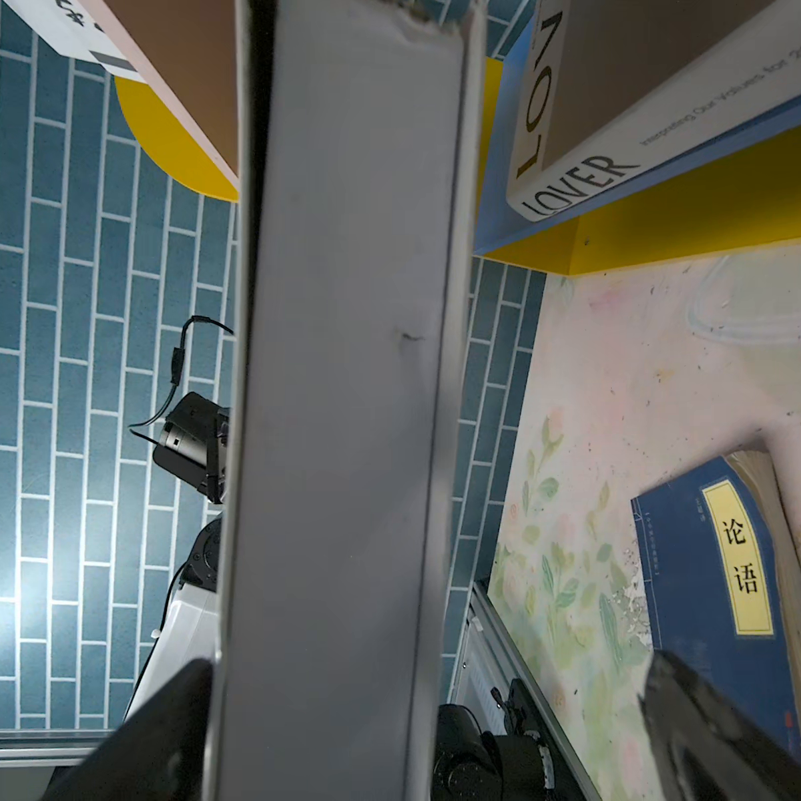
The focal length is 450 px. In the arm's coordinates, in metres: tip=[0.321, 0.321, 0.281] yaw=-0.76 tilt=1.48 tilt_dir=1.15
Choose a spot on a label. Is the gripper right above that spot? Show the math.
Label: at (735, 535)
Going straight down, the gripper lands: right of the image
Error right in the image ~ -0.109 m
Error up in the image ~ 0.128 m
Image right, in the arm's axes = (cos(yaw), sin(yaw)) = (cos(-0.76), sin(-0.76)) = (0.725, -0.689)
Image up, in the arm's axes = (-sin(yaw), cos(yaw)) = (0.689, 0.725)
Move = error right * image right + error up * image up = -0.109 * (0.725, -0.689) + 0.128 * (0.689, 0.725) = (0.009, 0.168) m
Goal = tip + move = (0.321, 0.321) + (0.009, 0.168) = (0.330, 0.489) m
Distance to move = sqrt(0.009**2 + 0.168**2) = 0.168 m
Lined up (within 0.02 m)? 0.168 >= 0.02, so no
